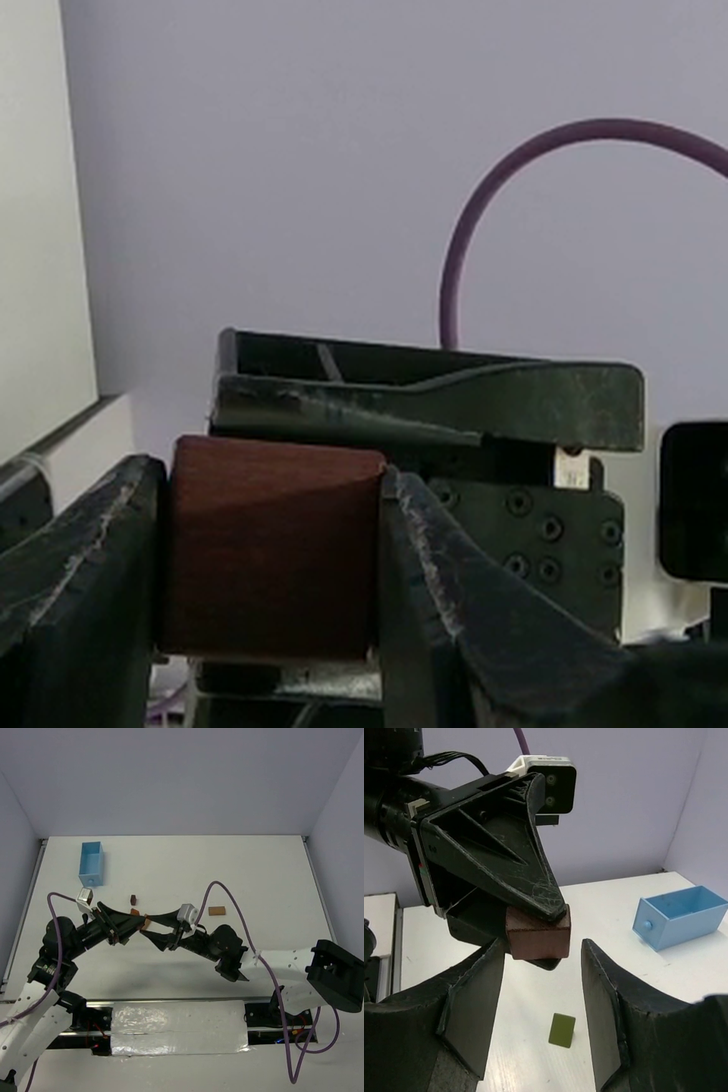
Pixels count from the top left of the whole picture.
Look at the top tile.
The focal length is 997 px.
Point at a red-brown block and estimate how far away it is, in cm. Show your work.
Position in the image: (258, 572)
Endpoints: (264, 659), (280, 443)
Size in the image = √((280 - 264)² + (659 - 443)²) = 217 px
Actual size ≈ 3.0 cm
Depth = focal length · actual size / size in the image = 997 · 3.0 / 217 = 13.8 cm
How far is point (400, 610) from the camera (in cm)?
10.3
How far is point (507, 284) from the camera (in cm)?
80.2
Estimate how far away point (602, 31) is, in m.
0.753
